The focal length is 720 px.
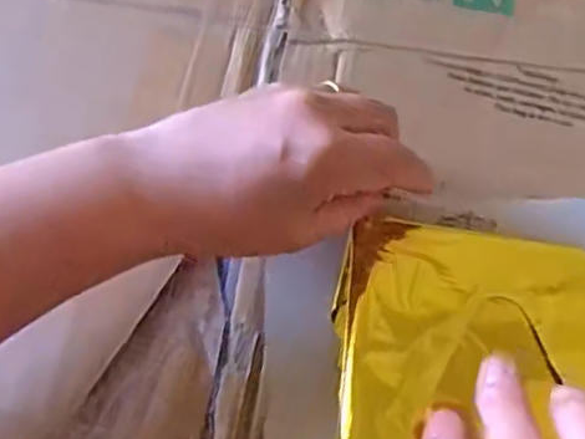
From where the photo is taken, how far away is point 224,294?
34.1cm

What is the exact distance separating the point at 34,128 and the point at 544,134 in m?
0.26

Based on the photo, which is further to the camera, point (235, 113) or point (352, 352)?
point (352, 352)

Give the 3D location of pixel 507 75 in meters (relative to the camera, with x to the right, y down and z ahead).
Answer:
(0.113, -0.077, 0.382)

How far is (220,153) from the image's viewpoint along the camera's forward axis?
10.67 inches

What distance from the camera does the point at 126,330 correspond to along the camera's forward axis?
32.9 centimetres

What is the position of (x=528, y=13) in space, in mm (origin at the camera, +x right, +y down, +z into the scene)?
(130, -114, 397)

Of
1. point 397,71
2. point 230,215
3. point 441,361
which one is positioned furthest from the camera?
point 397,71

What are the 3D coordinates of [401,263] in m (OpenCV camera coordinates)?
(0.049, 0.020, 0.333)

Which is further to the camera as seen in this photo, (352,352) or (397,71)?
(397,71)

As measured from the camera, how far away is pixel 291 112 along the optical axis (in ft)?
0.91

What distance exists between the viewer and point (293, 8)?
40.0cm

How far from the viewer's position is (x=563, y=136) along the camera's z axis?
0.37 metres

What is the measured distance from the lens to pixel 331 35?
0.39 metres

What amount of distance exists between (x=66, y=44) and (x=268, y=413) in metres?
0.23

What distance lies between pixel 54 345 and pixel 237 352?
8.1cm

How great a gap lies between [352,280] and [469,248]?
0.06 meters

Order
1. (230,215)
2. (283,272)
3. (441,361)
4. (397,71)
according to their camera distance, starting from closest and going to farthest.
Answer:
1. (230,215)
2. (441,361)
3. (283,272)
4. (397,71)

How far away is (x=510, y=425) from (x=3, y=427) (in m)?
0.21

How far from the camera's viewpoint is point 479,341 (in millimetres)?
310

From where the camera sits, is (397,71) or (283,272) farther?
(397,71)

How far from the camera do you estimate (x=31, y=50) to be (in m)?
0.39

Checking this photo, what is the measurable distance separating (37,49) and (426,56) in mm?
211
